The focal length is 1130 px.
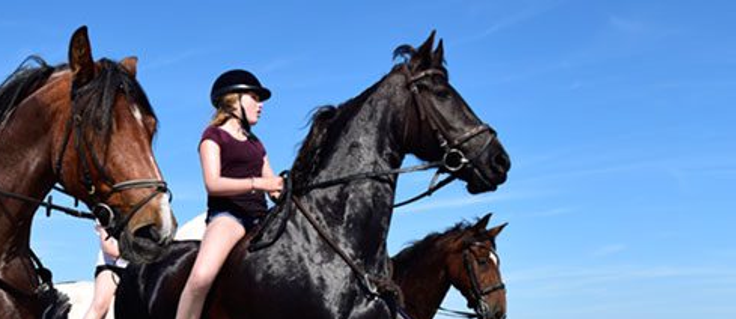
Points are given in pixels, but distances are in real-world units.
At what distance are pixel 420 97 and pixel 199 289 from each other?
5.66 feet

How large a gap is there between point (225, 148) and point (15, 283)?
150cm

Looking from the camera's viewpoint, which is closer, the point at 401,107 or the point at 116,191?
the point at 116,191

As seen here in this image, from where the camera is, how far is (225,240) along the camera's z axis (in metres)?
6.80

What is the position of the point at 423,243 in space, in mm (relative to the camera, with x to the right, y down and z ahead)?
(536, 796, 10779)

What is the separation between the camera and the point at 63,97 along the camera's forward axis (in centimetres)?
590

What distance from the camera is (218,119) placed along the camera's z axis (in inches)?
275

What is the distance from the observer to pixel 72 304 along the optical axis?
10365mm

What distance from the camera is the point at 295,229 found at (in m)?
6.61

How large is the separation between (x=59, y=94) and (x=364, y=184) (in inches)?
68.1

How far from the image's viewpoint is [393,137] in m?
6.71

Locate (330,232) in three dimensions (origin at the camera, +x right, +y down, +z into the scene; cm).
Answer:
(-21, 42, 656)

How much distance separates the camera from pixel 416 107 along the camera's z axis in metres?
6.67

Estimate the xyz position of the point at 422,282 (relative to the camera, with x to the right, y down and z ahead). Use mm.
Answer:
(515, 1156, 10635)

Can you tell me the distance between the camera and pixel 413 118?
6.67 metres

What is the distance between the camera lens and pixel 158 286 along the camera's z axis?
7485 millimetres

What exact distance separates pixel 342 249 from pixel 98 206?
1.48 metres

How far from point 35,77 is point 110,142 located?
81 centimetres

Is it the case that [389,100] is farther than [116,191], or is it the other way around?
[389,100]

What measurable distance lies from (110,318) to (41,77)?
4225 mm

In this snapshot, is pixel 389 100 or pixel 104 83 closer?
pixel 104 83
